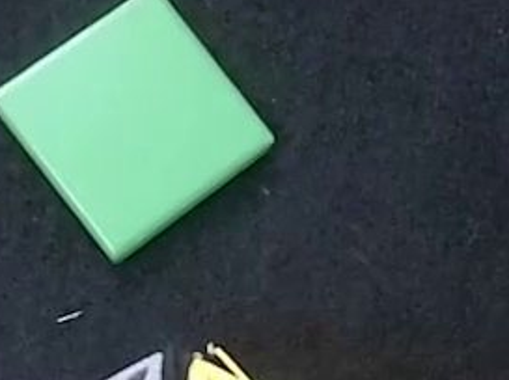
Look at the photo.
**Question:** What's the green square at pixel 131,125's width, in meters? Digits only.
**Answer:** 0.035

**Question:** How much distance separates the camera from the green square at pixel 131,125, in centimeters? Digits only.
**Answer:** 14.4

